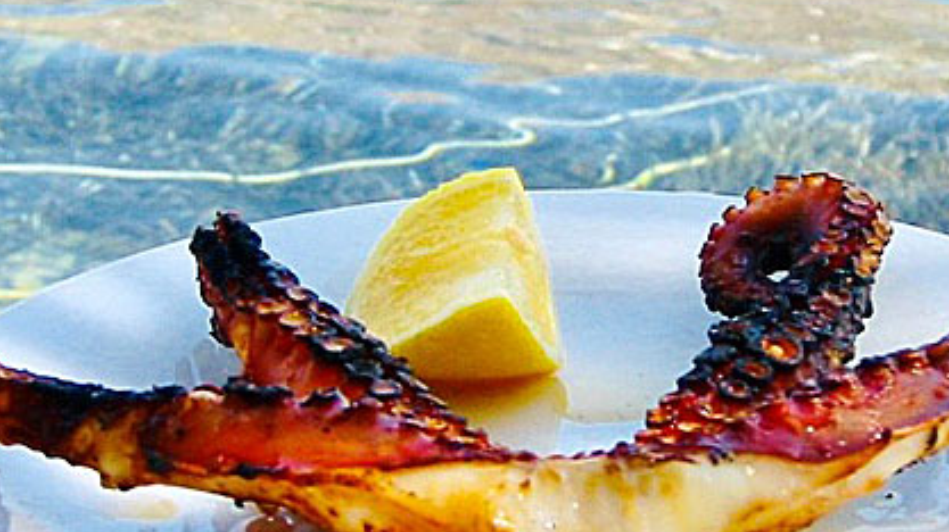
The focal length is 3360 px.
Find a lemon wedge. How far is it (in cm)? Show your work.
Position in the image: (463, 283)
Opposite edges: (456, 178), (472, 380)
Size in pixels = √((472 − 456)² + (380 − 178)²) = 203 px
Actual size ≈ 4.4 cm
Distance = focal length × actual size / size in pixels = 3360 × 4.4 / 203 = 72.8 cm
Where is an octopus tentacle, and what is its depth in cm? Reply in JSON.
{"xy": [98, 419], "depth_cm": 62.2}
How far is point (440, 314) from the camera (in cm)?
71.9
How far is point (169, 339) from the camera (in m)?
0.739
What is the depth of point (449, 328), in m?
0.713
